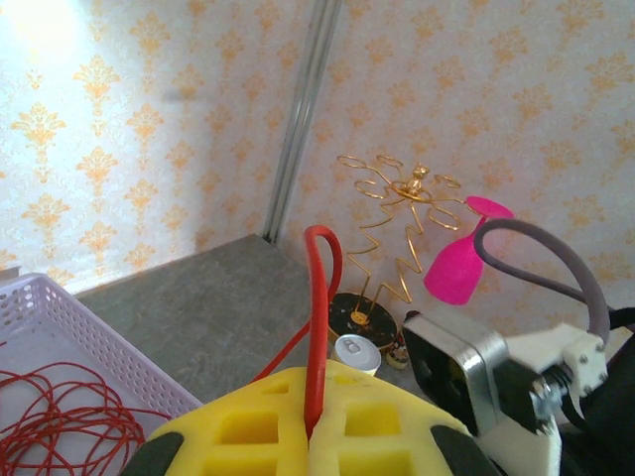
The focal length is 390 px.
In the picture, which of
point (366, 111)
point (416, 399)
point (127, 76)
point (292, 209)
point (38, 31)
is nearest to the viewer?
point (416, 399)

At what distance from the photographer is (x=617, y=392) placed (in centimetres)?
17.5

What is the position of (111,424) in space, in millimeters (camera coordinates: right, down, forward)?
(-243, 225, 468)

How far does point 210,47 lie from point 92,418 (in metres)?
0.551

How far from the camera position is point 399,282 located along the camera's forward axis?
2.682 ft

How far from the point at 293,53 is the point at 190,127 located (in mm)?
258

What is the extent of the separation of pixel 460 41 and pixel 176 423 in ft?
2.359

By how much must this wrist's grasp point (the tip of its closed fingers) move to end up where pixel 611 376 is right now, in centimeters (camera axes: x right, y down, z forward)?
(13.8, 2.9, 8.6)

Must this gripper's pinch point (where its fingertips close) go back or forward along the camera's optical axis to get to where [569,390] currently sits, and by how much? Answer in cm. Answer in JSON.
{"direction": "forward", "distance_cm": 5.1}

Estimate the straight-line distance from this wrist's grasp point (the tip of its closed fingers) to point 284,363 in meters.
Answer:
0.561

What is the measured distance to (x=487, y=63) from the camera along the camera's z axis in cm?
61.8

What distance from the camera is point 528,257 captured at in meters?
0.653

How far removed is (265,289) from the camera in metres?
0.778

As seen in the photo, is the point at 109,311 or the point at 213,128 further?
the point at 213,128

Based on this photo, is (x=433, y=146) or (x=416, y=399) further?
(x=433, y=146)

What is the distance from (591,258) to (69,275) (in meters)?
0.824

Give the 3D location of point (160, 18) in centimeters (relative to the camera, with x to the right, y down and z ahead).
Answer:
(-20.9, -30.2, 53.0)

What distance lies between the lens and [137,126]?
0.585 metres

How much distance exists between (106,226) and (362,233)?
49.1 centimetres

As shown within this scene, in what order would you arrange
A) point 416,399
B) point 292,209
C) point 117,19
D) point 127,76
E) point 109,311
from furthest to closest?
point 292,209 > point 109,311 > point 127,76 > point 117,19 > point 416,399

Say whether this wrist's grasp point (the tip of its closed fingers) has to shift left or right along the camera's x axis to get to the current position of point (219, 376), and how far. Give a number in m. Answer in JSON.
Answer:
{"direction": "left", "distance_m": 0.139}

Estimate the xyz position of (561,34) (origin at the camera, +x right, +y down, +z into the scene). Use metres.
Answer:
(0.355, -0.293, 0.553)

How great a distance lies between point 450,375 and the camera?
154mm

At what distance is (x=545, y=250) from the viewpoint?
0.634 meters

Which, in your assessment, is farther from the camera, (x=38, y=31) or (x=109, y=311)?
(x=109, y=311)

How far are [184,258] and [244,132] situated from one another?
282 mm

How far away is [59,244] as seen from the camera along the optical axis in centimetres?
57.9
